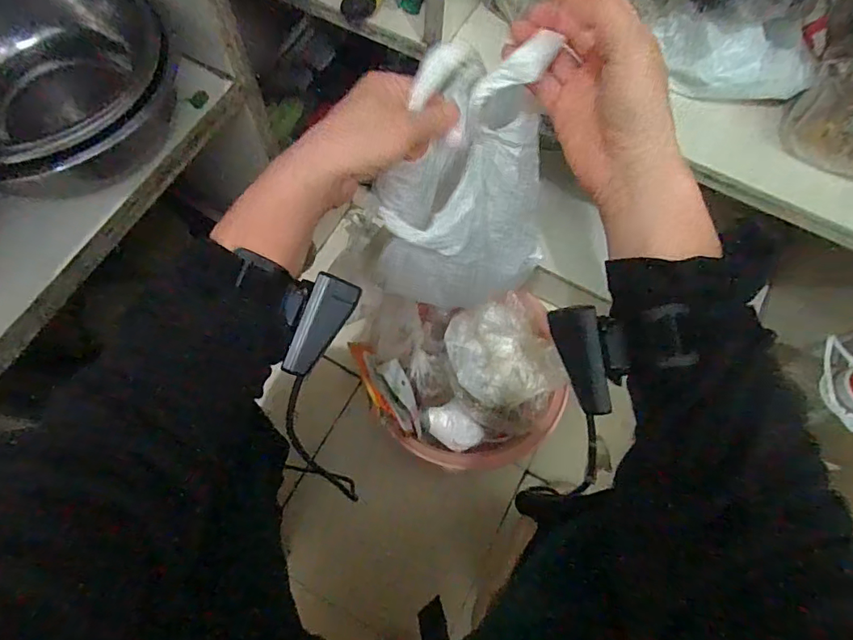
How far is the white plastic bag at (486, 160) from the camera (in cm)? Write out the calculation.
Edges: (474, 50), (444, 310)
True size ≈ 23.1 cm
Size in the image = √((474 − 444)² + (310 − 50)²) = 262 px
Focal length ≈ 490 px
Depth = focal length × true size / size in the image = 490 × 23.1 / 262 = 43.2 cm
